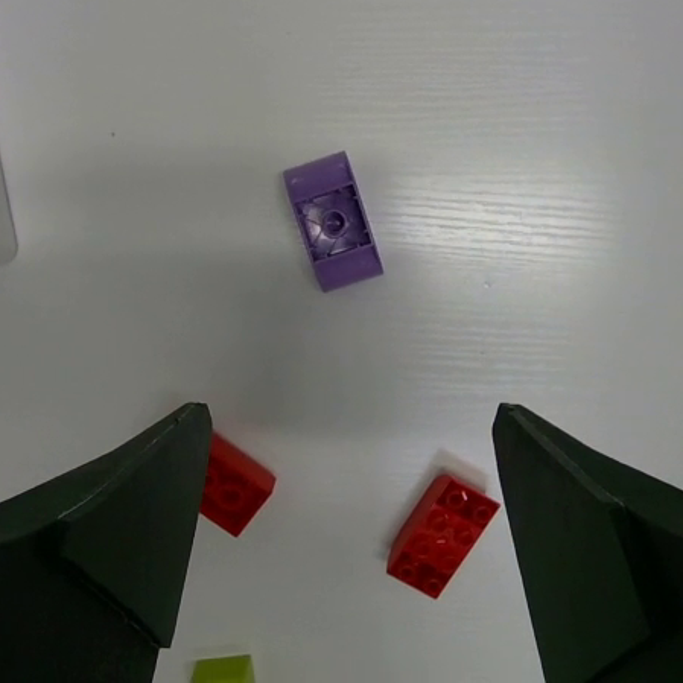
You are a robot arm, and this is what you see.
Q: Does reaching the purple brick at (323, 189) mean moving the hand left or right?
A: left
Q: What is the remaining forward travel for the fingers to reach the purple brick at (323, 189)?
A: 5.8in
